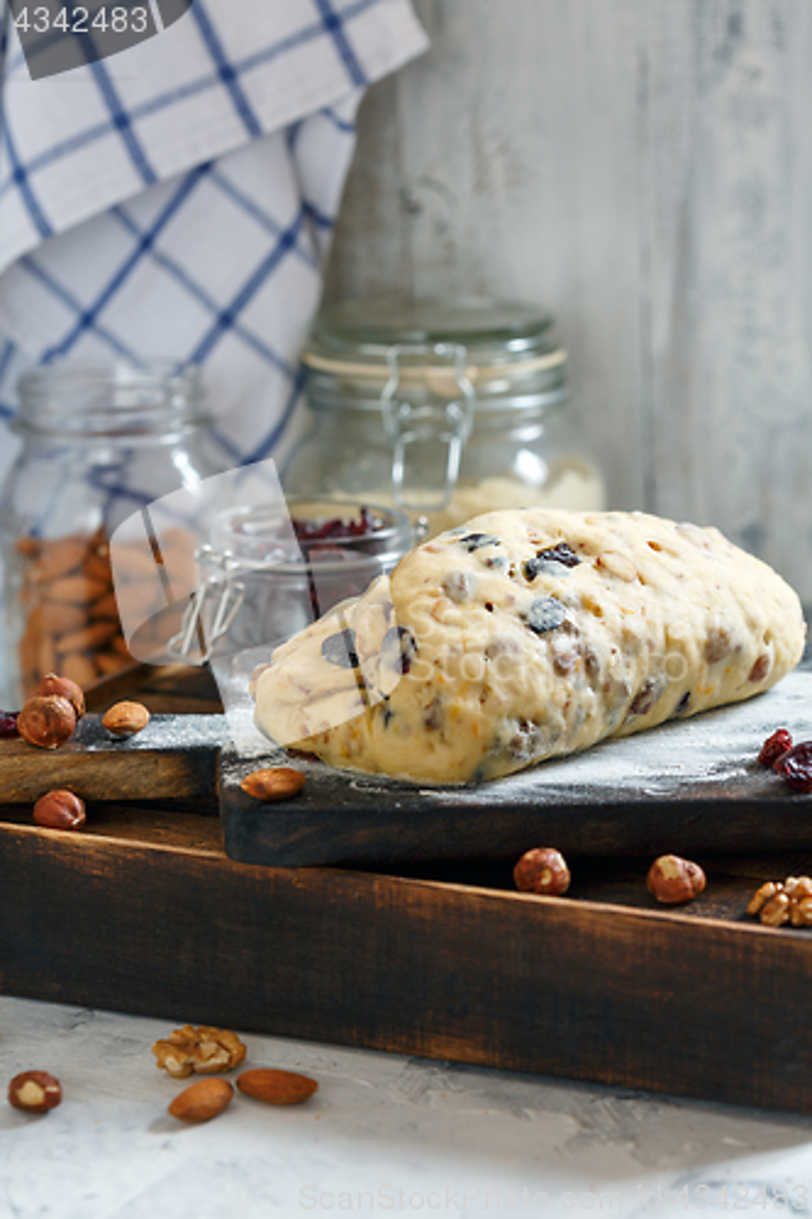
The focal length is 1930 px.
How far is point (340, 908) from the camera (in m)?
0.56
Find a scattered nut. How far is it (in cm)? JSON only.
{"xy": [198, 1051], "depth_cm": 56.3}
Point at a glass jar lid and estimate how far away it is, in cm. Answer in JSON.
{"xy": [437, 352], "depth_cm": 78.4}
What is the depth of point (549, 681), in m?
0.58
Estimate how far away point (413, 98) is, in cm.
83.8
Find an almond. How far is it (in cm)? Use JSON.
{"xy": [276, 1086], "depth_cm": 54.9}
